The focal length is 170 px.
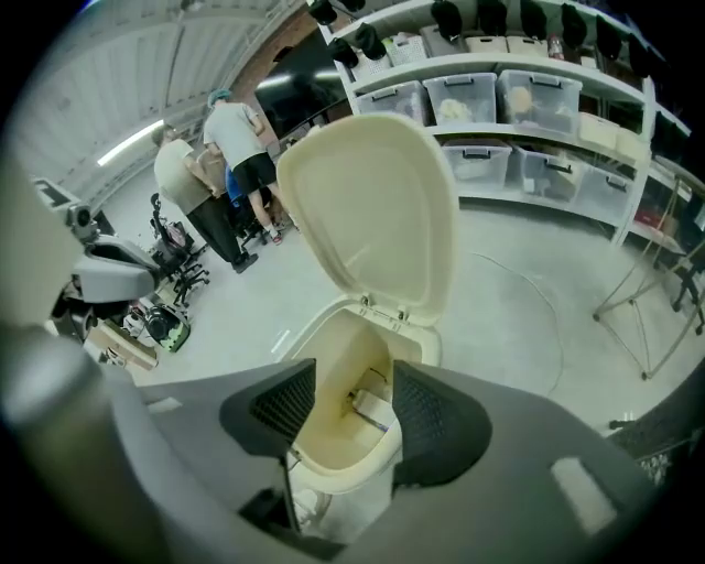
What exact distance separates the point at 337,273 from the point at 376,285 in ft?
0.215

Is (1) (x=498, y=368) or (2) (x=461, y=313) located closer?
(1) (x=498, y=368)

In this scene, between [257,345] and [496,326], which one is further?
[257,345]

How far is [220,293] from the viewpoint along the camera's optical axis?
1396mm

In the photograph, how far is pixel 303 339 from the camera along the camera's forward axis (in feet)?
0.884

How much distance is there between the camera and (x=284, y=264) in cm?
132.5

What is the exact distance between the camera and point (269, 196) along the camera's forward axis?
183.1 centimetres

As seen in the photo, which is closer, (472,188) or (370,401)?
(370,401)

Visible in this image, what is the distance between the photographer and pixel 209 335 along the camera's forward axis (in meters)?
1.016

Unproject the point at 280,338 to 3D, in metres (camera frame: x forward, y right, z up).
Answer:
(0.825, -0.404, -0.319)

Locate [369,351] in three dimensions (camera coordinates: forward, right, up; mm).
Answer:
(425, 38, -195)

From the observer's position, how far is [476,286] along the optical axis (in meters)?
0.667

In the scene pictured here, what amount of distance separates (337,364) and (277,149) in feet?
8.626

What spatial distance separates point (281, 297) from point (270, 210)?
1455mm

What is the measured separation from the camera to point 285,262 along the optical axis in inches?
53.09

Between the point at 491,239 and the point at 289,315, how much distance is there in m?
1.282

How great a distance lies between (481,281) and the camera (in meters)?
0.671

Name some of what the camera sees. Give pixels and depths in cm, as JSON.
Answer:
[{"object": "trash", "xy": [371, 407], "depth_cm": 40.7}]
